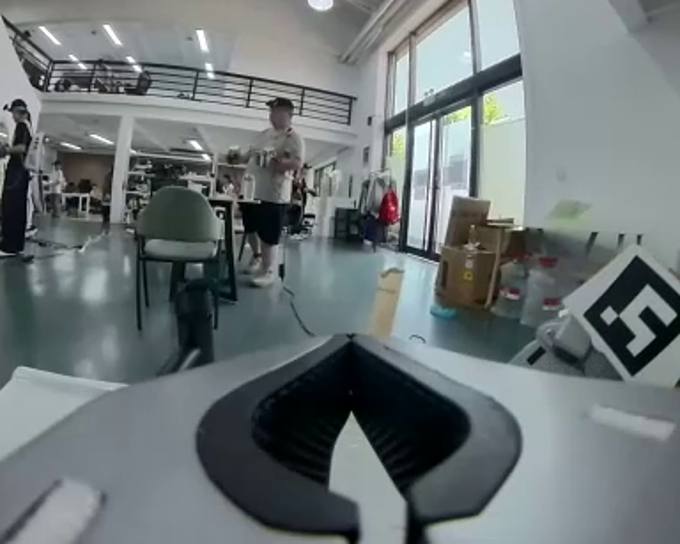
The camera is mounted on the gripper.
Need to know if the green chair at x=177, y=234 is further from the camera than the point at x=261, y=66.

no

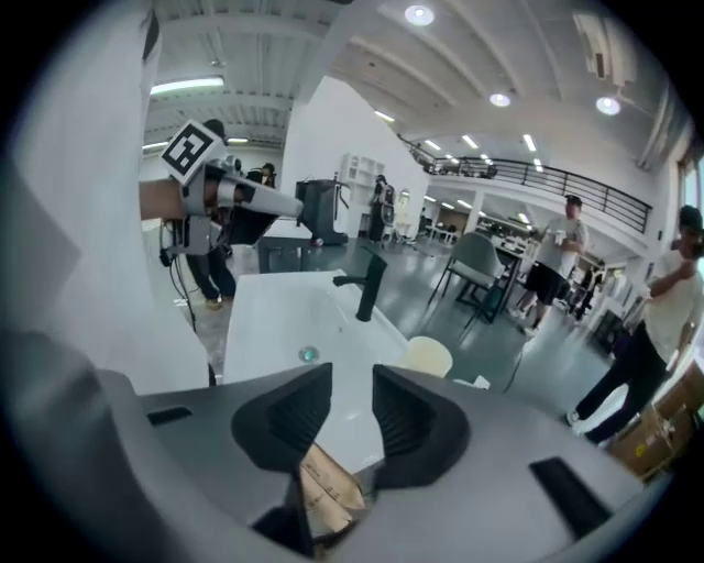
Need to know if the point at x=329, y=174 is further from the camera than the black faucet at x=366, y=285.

yes

